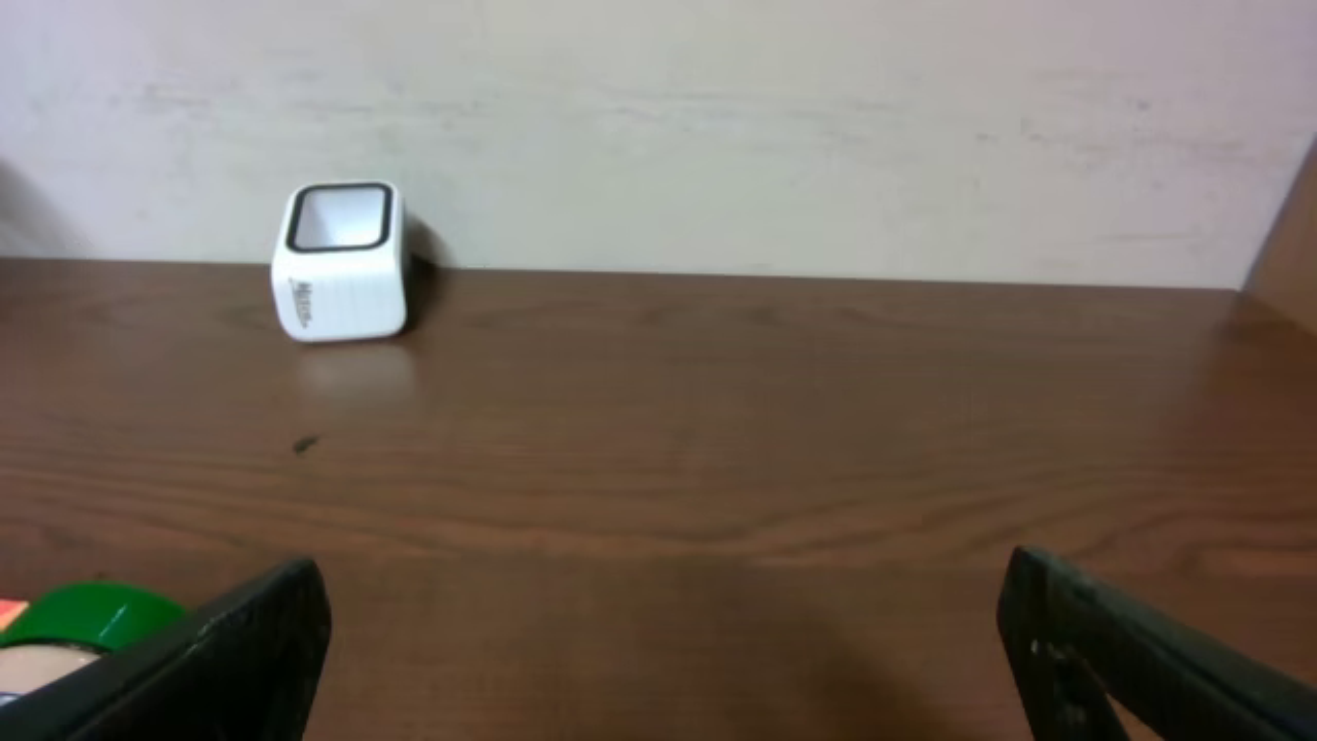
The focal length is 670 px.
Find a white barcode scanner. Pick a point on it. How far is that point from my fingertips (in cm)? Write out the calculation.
Where the fingertips would meet: pixel (651, 613), depth ≈ 9.5 cm
White barcode scanner: pixel (340, 250), depth ≈ 47.6 cm
Ahead = object depth − fingertip depth = 47.6 − 9.5 = 38.1 cm
Right of the fingertips ≈ -22.3 cm
Down from the fingertips ≈ -11.9 cm
Distance = √(ahead² + right² + down²) = √(38.1² + (-22.3)² + (-11.9)²) = 45.7 cm
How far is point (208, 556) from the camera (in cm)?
31.3
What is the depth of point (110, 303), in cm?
53.9
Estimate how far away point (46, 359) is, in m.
0.462
